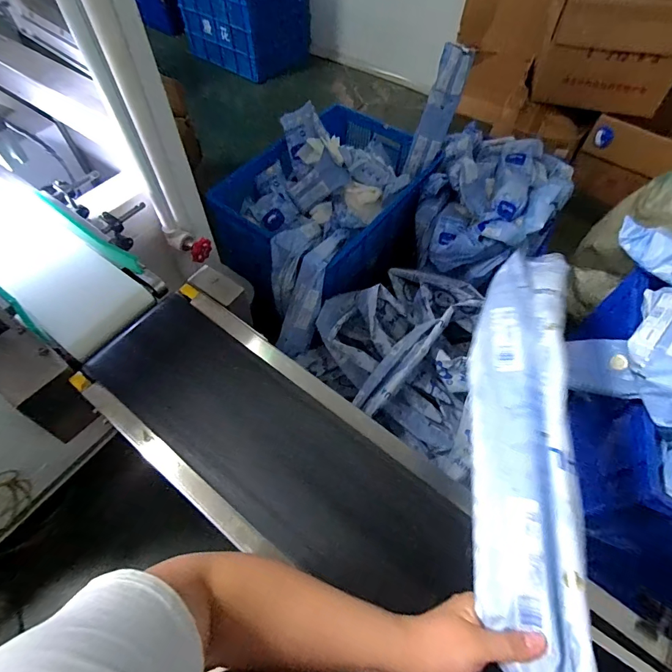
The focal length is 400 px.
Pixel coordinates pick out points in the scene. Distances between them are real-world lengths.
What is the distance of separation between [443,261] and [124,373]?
1.089 metres

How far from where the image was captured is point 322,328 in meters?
1.255

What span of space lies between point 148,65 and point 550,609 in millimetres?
1009

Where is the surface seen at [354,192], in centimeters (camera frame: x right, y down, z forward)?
(6.5, -52.1, 143.3)

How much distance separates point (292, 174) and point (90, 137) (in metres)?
0.743

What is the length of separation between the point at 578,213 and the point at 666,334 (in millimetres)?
1532

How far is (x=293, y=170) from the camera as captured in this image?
151.4 centimetres

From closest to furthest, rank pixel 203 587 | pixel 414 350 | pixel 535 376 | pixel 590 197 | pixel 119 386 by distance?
pixel 203 587 → pixel 535 376 → pixel 119 386 → pixel 414 350 → pixel 590 197

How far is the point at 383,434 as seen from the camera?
0.634 meters

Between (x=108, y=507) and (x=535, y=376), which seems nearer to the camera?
(x=535, y=376)

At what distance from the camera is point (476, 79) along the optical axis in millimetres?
1956

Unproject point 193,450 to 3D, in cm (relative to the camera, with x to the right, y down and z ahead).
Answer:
(-21.1, 16.8, 59.4)

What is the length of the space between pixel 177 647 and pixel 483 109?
238.5cm

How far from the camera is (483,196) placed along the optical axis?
1.445 metres

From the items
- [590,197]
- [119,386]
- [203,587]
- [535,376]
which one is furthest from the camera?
[590,197]

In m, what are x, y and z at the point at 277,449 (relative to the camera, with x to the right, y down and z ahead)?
(-0.089, 0.171, 0.612)

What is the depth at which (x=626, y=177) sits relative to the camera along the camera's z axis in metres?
1.810

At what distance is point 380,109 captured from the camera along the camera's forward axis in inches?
87.28

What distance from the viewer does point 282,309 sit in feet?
4.450

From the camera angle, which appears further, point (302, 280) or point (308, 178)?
point (308, 178)

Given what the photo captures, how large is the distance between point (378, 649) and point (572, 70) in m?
2.212

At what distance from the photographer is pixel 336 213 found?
4.722ft

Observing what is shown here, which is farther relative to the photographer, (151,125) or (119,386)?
(151,125)
